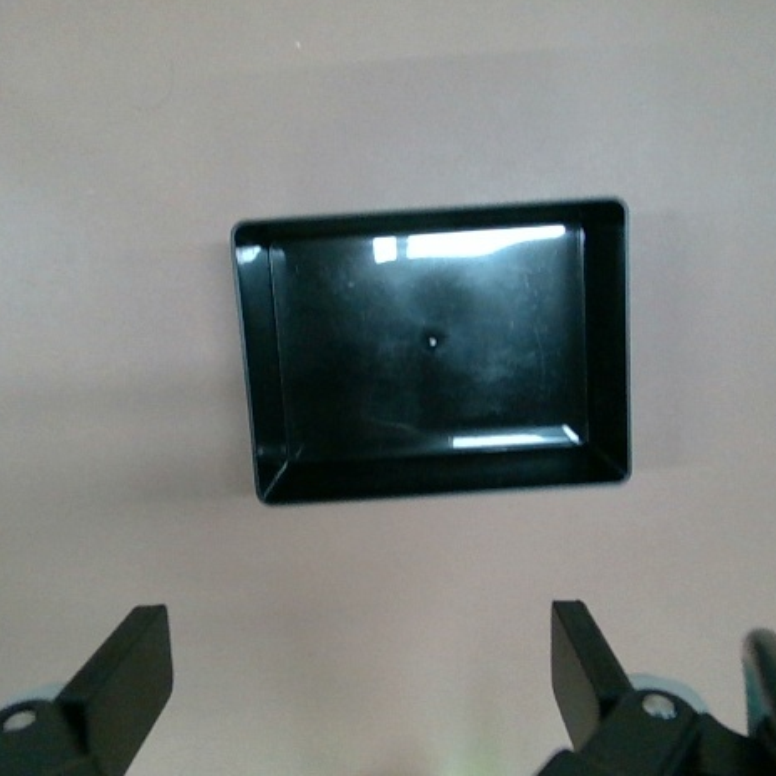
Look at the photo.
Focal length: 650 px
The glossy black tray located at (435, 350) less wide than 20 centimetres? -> No
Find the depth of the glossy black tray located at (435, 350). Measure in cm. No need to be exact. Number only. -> 63
